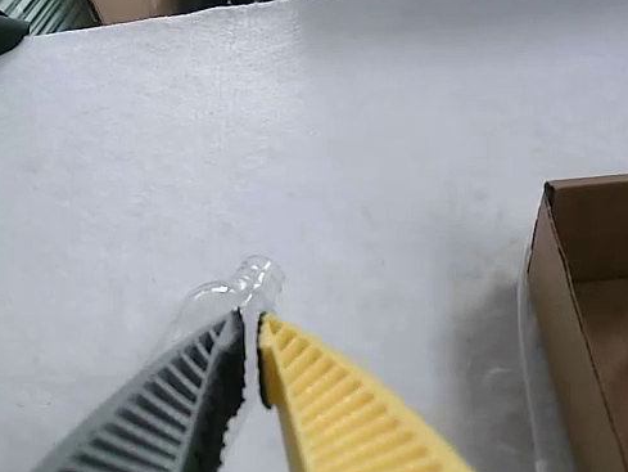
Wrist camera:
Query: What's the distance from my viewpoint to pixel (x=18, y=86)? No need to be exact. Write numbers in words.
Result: forty-two centimetres
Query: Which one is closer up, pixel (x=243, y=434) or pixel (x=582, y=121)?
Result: pixel (x=243, y=434)
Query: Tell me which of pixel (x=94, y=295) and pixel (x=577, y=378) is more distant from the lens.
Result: pixel (x=94, y=295)
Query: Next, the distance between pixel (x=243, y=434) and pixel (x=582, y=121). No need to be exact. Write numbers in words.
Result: twenty-three centimetres
